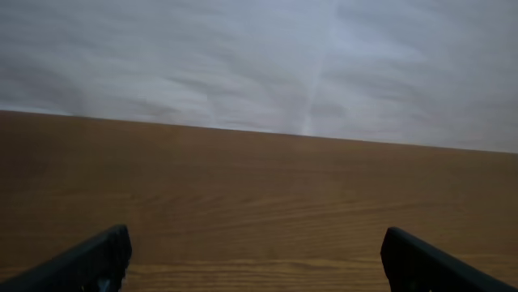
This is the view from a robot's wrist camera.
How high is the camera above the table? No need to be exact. 27 cm
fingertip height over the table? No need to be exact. 20 cm
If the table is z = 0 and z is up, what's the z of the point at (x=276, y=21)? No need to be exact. 26 cm
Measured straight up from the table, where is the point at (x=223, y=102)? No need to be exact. 7 cm
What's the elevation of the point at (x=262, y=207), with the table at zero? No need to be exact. 0 cm
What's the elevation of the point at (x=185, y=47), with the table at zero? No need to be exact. 18 cm
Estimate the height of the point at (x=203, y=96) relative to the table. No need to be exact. 8 cm
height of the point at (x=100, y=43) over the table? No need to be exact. 17 cm
